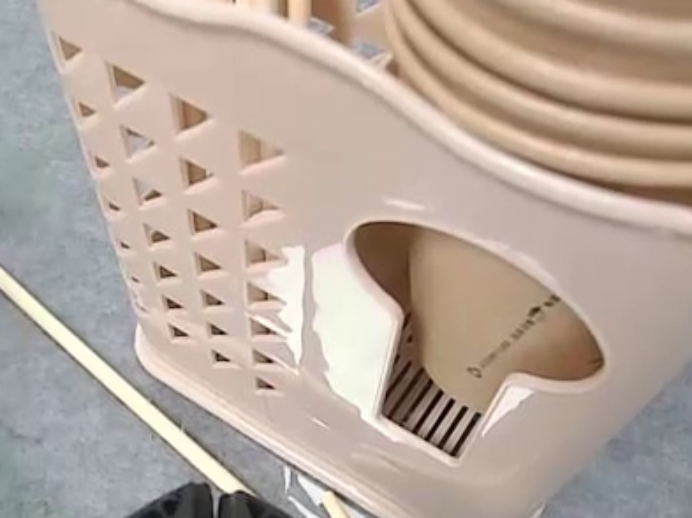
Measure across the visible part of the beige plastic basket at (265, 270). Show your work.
Physical size ≈ 13.2 cm
Edges: (51, 40), (648, 398)
Size in pixels = √((648 − 51)² + (398 − 40)²) = 696 px
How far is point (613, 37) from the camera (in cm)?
9.4
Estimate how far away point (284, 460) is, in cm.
25.6
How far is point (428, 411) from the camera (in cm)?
19.3
